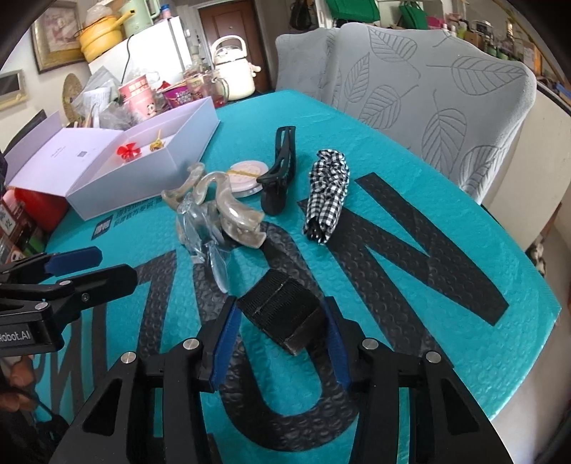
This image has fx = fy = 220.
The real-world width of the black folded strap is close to thirty-eight millimetres.
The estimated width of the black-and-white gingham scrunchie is twenty-nine millimetres.
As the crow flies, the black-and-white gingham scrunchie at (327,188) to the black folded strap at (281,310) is one hundred six millimetres.
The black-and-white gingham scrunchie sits one hundred sixty-three millimetres from the camera.
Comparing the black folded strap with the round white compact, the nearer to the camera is the black folded strap.
